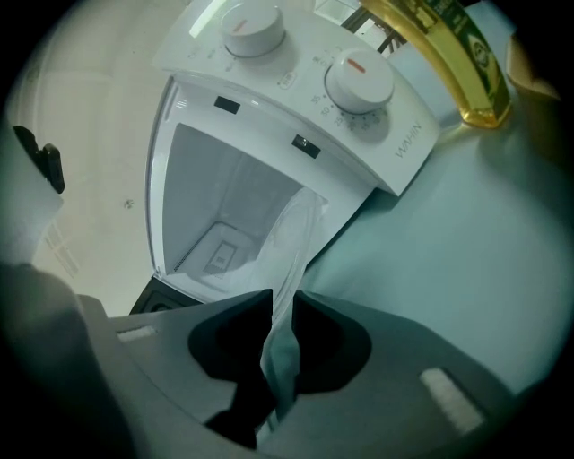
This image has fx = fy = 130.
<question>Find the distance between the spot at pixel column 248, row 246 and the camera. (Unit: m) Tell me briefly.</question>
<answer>0.429 m or so.</answer>
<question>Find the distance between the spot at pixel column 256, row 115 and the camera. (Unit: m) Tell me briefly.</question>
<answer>0.093 m or so.</answer>
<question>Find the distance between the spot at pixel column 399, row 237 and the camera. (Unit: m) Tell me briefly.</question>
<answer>0.094 m or so.</answer>
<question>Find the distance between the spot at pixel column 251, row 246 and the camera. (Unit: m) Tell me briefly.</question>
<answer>0.428 m or so.</answer>
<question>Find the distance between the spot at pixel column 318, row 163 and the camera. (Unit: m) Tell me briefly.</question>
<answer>0.112 m or so.</answer>
